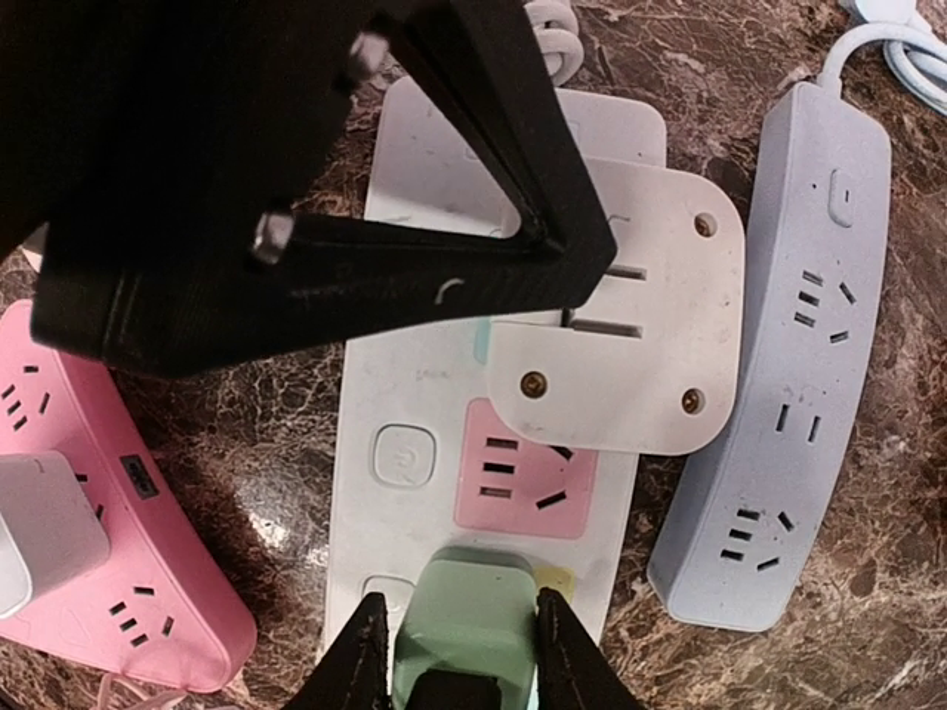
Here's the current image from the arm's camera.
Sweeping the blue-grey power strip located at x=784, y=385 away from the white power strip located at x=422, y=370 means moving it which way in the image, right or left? Right
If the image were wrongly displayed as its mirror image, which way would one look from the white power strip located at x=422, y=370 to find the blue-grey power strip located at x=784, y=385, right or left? Left
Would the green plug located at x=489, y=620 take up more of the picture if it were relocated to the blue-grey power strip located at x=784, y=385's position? No
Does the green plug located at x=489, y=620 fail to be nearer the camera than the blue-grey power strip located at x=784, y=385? No
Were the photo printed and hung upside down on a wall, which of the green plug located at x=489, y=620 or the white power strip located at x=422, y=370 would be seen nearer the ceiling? The green plug
